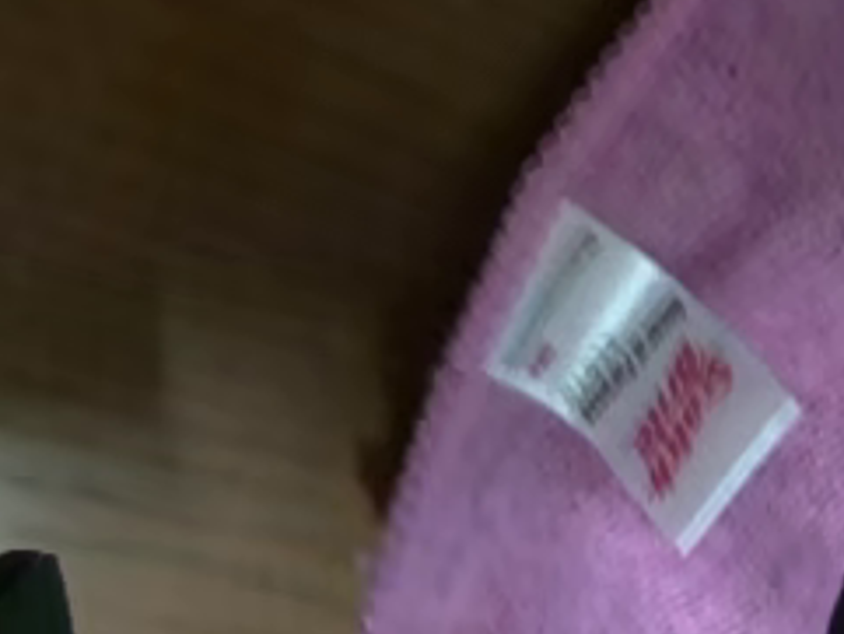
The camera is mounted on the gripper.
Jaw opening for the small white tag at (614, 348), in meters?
0.020 m
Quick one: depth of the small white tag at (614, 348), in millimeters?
129 mm
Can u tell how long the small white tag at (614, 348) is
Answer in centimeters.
3.1 cm
